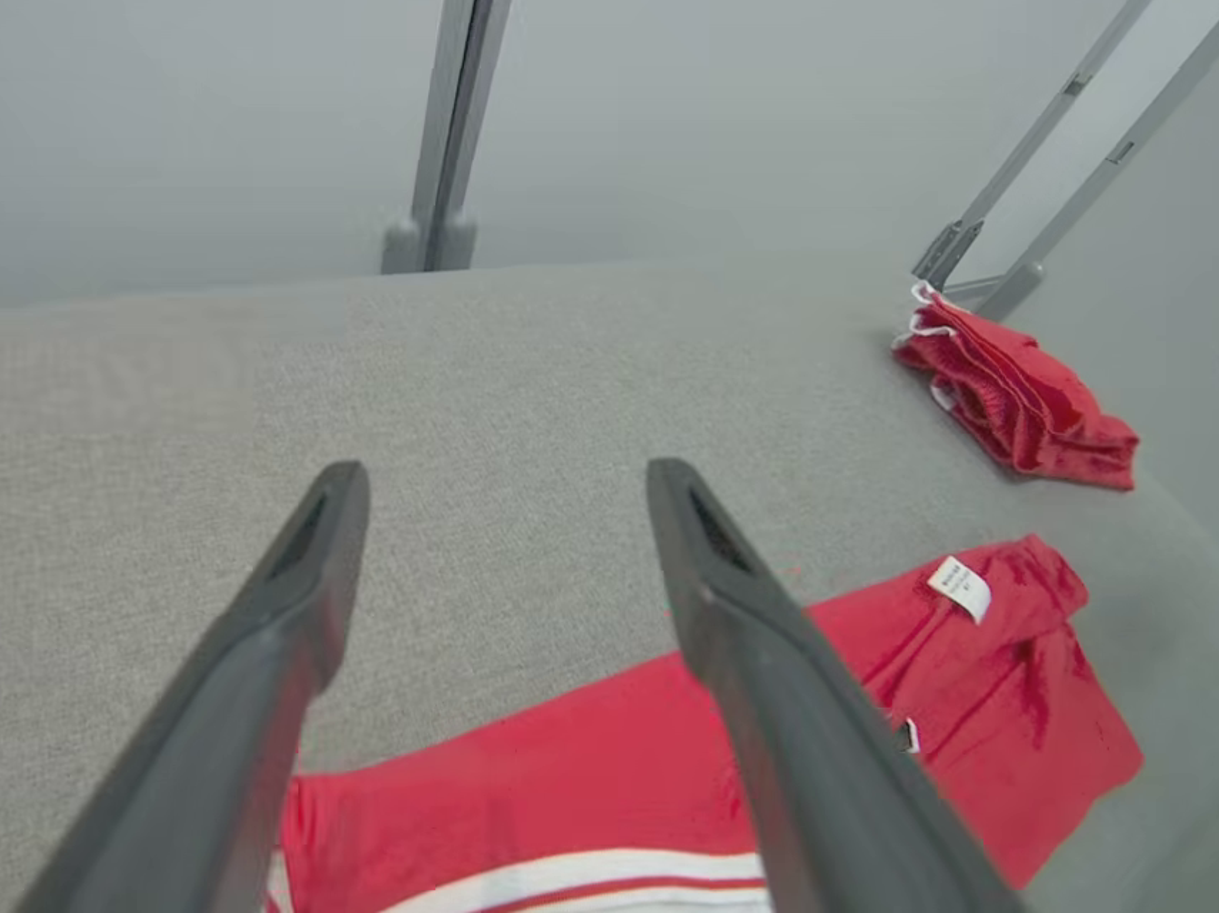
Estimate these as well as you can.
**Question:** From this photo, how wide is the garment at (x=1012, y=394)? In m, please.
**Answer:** 0.079 meters

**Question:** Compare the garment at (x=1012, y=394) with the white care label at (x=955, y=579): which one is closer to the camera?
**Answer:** the white care label

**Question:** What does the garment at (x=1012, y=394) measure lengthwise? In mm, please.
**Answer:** 190 millimeters

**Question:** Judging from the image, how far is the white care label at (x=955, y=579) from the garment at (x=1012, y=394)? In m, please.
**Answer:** 0.192 meters

